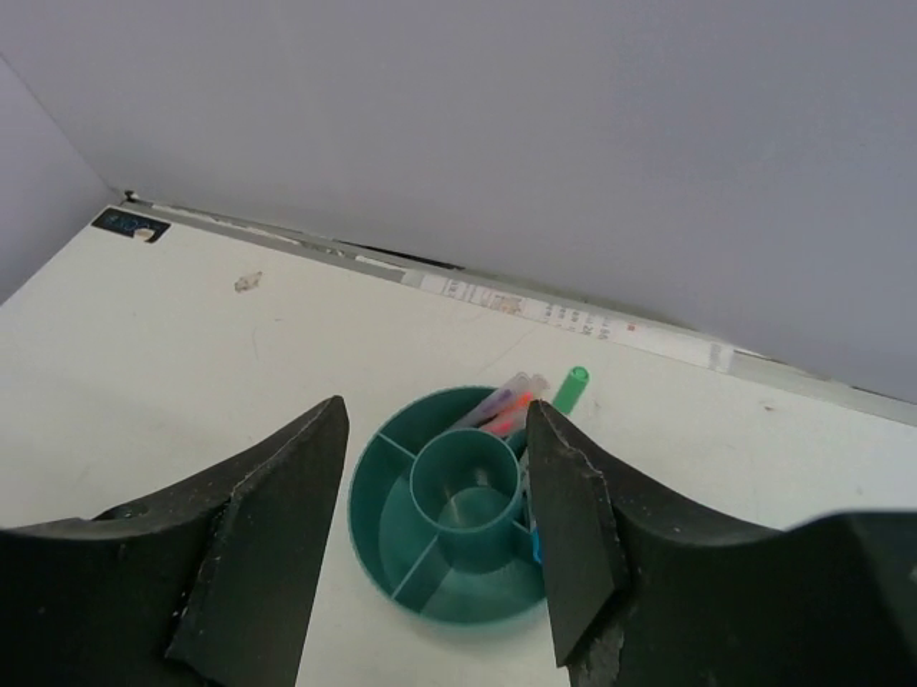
In the gripper's forward direction, the gap from the tips to the round teal organizer @ (437, 530) measures 3.6cm.
